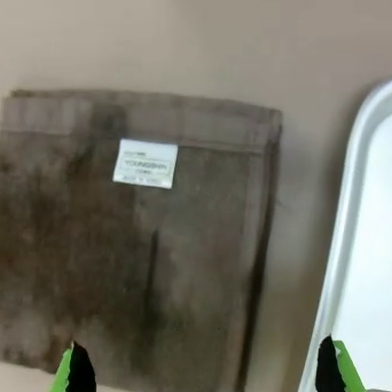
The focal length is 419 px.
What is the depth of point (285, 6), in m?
0.213
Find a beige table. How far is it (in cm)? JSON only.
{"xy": [166, 25], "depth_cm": 22.2}
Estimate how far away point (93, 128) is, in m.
0.218
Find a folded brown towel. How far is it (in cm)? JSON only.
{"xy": [132, 255], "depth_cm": 22.2}
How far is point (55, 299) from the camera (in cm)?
23.1
